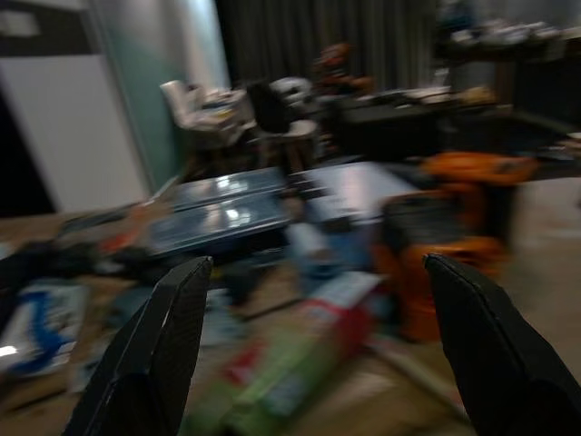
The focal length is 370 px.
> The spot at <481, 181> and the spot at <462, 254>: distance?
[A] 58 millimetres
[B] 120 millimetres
B
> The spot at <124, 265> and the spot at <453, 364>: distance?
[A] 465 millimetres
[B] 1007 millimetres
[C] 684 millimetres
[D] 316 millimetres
D
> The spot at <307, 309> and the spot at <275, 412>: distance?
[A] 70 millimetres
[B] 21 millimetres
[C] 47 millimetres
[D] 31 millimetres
A
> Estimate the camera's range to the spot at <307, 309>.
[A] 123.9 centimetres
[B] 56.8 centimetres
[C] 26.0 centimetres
C
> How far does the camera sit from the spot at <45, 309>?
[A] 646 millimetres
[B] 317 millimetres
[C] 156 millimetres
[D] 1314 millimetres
B
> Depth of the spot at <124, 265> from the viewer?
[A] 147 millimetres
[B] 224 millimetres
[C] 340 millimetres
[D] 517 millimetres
C
